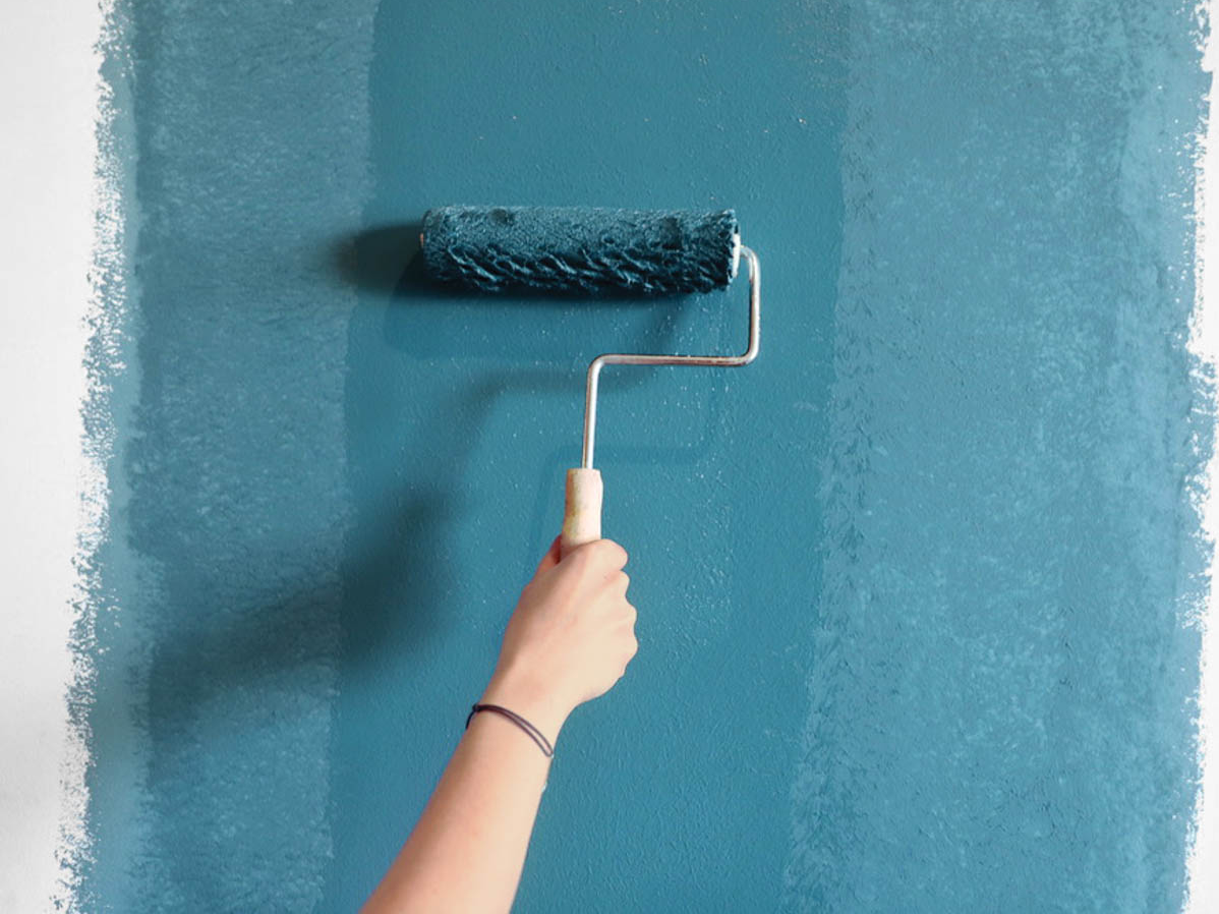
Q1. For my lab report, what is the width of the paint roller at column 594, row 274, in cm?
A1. 19.8 cm.

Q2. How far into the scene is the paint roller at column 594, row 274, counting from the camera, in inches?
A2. 29.9 in.

